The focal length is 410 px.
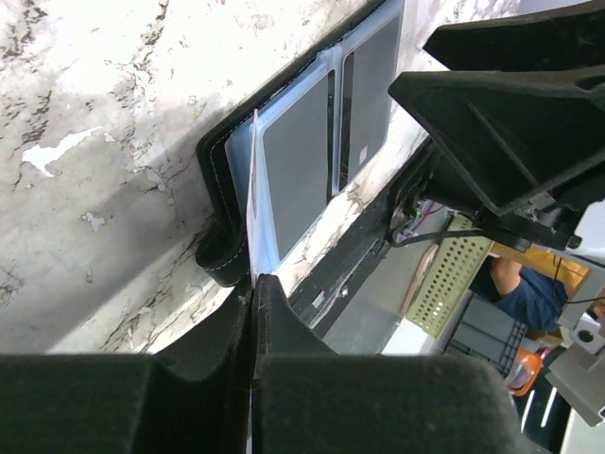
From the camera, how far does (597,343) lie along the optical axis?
0.78 m

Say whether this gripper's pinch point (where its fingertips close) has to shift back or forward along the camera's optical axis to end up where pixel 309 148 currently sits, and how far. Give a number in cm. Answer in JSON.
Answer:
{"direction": "forward", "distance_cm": 4.4}

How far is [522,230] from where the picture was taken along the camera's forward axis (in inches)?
15.24

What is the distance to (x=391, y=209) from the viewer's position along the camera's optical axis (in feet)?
1.31

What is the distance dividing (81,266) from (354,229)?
9.93 inches

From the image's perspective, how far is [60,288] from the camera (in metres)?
0.12

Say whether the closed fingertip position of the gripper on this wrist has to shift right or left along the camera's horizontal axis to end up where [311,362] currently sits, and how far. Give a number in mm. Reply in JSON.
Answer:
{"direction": "right", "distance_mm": 17}

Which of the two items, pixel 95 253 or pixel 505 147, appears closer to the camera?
pixel 95 253

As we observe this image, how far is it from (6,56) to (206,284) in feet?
0.40

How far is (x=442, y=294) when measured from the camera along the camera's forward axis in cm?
88.5

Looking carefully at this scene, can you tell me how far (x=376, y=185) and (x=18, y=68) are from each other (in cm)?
29.1

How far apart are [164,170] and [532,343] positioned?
2992 mm

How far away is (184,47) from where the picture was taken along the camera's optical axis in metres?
0.12

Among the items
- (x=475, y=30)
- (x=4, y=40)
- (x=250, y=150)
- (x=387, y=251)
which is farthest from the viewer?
(x=387, y=251)

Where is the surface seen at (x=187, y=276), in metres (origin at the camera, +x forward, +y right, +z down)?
(0.169, -0.049, 0.021)

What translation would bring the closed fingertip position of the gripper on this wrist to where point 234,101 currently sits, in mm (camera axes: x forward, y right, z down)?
(2, -8, -66)

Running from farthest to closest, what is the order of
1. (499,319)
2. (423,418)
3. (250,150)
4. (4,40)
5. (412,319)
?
(499,319) > (412,319) > (250,150) > (4,40) > (423,418)

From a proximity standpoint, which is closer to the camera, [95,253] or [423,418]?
[423,418]

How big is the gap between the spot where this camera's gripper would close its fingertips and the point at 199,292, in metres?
0.05

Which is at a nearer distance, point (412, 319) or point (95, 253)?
point (95, 253)

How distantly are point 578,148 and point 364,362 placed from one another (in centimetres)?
18.1

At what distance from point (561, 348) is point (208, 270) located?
3121 millimetres

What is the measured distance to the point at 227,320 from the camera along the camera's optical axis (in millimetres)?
97

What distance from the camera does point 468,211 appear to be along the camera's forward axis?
1.426 ft

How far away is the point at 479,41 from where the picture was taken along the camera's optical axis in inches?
8.69

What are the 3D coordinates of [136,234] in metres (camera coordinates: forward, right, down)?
(0.134, -0.056, 0.002)

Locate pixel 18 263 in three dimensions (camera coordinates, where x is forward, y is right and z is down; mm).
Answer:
(102, -75, 10)
